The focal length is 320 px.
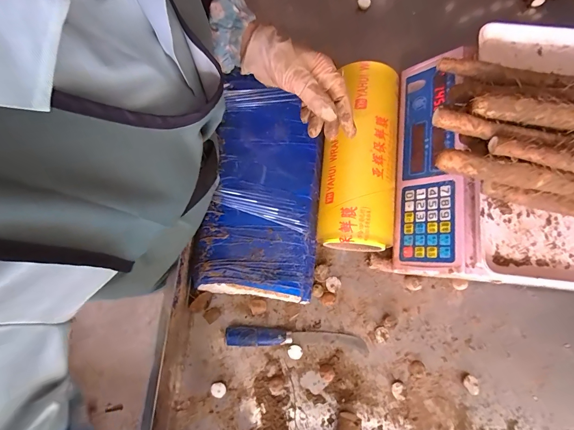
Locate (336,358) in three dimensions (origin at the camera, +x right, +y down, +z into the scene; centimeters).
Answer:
(7.2, 20.9, 47.0)

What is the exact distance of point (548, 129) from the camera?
0.35 metres

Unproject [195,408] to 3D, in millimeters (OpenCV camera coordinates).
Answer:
(-131, 276, 461)

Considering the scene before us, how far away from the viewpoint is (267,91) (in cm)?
50.4

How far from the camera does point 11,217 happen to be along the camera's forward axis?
0.14 m

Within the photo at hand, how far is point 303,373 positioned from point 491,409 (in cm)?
26.7

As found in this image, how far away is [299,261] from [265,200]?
101mm

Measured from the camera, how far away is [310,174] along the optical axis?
47.9 centimetres

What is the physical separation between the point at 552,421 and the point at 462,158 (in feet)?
1.33

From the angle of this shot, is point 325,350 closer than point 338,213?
No

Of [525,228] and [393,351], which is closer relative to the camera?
[525,228]

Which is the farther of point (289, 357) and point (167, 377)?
point (289, 357)

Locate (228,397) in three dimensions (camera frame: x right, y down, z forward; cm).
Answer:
(-8.4, 25.9, 46.0)

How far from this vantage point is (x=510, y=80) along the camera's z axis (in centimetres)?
38.5

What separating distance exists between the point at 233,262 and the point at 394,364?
0.28m

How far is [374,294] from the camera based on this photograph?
491 mm

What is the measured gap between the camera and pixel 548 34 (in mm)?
434

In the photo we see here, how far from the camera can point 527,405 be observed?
17.91 inches

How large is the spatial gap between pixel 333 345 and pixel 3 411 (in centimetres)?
37.8

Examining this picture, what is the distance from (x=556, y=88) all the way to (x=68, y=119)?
474 mm

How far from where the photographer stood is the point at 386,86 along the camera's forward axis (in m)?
0.46
